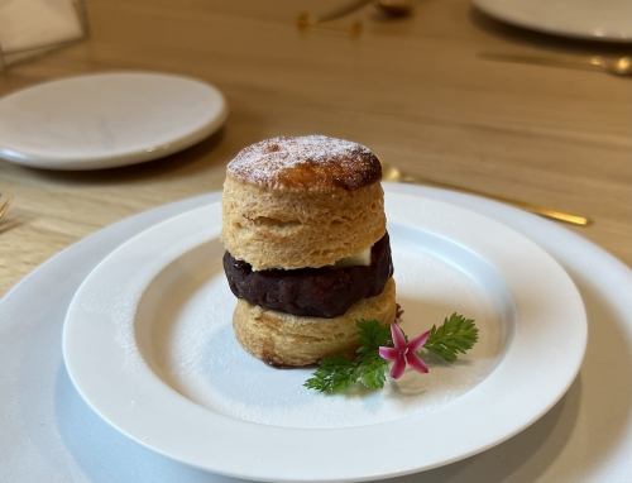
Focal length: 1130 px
Length of the herb garnish sprig? [cm] Reply in plain English.
I'd say 6.0 centimetres.
Length of the red bean paste filling? [cm] Reply in plain English.
I'd say 5.4 centimetres.
Quick check: width of the scone at (306, 247)? [cm] Reply in plain English.
Around 5.5 centimetres, I'd say.
What does the scone top half at (302, 202) measure across? [cm] Reply in plain English.
Around 5.3 centimetres across.
Please tell me the depth of the red bean paste filling as seen from the camera. [cm] Reply in plain English.
37.4 centimetres, roughly.
